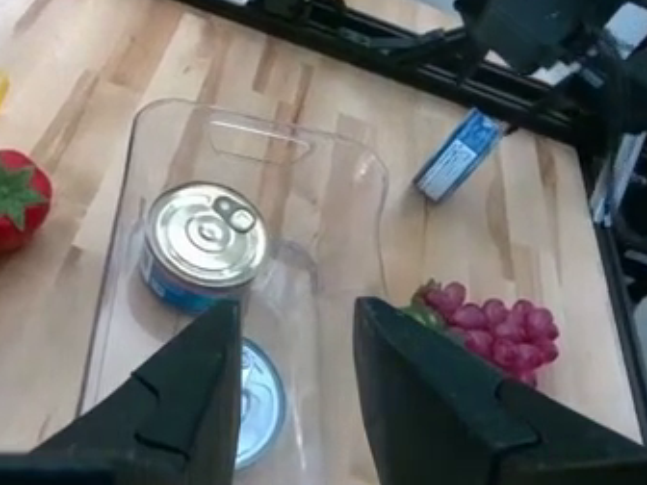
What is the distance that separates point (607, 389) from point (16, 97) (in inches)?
20.78

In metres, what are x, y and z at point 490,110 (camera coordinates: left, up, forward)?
(-0.179, 0.145, 0.701)

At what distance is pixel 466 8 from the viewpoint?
17.68 inches

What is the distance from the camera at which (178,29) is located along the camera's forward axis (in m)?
0.596

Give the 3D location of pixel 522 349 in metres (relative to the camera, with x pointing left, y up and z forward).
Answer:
(-0.136, -0.074, 0.456)

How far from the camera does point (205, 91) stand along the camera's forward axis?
22.01 inches

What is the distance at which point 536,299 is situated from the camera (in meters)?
0.558

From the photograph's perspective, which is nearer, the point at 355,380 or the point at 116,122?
the point at 355,380

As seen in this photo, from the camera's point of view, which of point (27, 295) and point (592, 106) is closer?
point (27, 295)

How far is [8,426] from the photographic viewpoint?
0.339m

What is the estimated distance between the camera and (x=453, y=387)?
0.076m

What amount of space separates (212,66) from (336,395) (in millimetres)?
333

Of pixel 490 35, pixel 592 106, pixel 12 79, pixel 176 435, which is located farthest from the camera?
pixel 12 79

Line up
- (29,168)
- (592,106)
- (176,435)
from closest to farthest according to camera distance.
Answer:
1. (176,435)
2. (29,168)
3. (592,106)

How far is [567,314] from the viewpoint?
22.08 inches

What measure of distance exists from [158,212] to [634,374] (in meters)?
0.409

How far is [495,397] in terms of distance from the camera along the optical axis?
7.3cm

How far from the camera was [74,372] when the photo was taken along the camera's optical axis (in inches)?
14.60

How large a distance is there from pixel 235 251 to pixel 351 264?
0.406ft

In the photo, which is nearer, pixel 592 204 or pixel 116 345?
pixel 116 345

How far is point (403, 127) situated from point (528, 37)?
249 millimetres

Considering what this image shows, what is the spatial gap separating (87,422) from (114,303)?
365mm

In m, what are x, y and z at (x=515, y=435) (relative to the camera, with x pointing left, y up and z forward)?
(-0.019, -0.019, 0.065)
